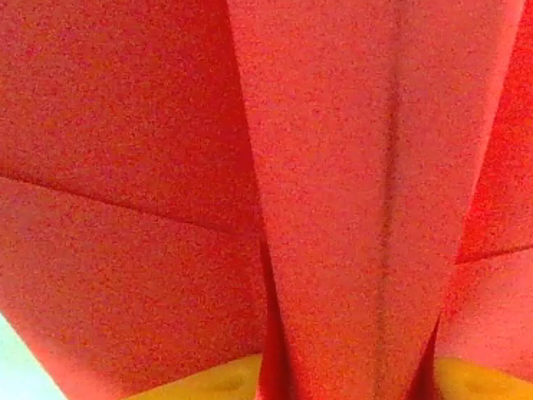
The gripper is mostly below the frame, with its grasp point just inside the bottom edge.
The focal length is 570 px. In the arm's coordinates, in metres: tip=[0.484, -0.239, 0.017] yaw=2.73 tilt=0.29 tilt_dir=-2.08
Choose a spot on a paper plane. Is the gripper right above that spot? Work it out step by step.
Paper plane: at (374, 114)
Where the gripper would land: (354, 382)
Offset right in the image ≈ 0.001 m
Offset up in the image ≈ 0.046 m
Image right, in the arm's axes = (cos(yaw), sin(yaw)) = (cos(2.73), sin(2.73)) = (-0.916, 0.400)
Image up, in the arm's axes = (-sin(yaw), cos(yaw)) = (-0.400, -0.916)
Move = offset right × image right + offset up × image up = 0.001 × (-0.916, 0.400) + 0.046 × (-0.400, -0.916) = (-0.019, -0.042) m
Goal = tip + move = (0.484, -0.239) + (-0.019, -0.042) = (0.465, -0.281) m
Length of the move = √((-0.019)² + (-0.042)²) = 0.046 m
Lined up (within 0.02 m)? 0.046 ≥ 0.02, so no
